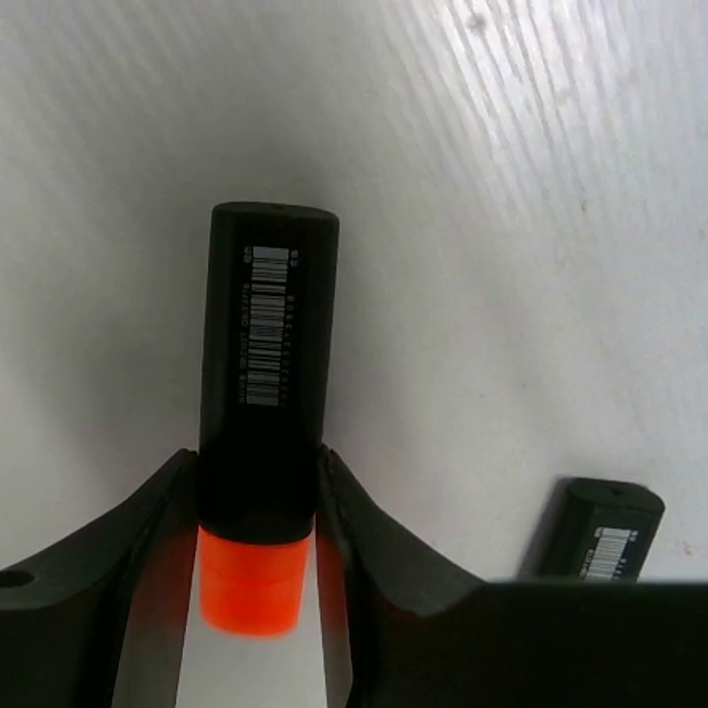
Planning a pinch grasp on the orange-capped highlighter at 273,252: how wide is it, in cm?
2.6
